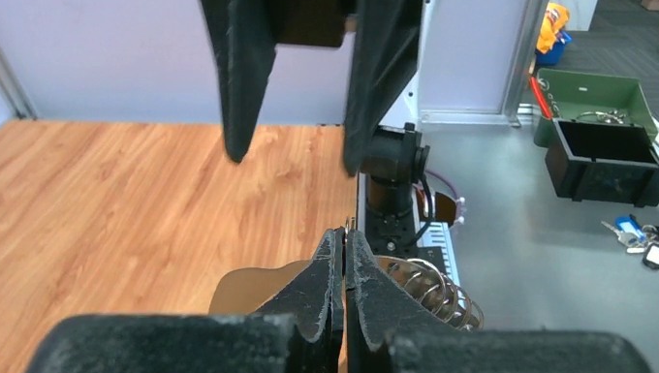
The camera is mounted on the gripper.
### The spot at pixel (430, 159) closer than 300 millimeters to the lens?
No

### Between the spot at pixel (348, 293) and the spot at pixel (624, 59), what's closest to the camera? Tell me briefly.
The spot at pixel (348, 293).

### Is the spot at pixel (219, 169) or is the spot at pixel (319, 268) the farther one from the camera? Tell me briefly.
It would be the spot at pixel (219, 169).

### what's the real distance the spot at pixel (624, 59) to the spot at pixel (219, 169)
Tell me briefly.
Roughly 3589 millimeters in a straight line.

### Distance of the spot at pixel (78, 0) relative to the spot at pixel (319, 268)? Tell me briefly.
I'd say 875 millimeters.

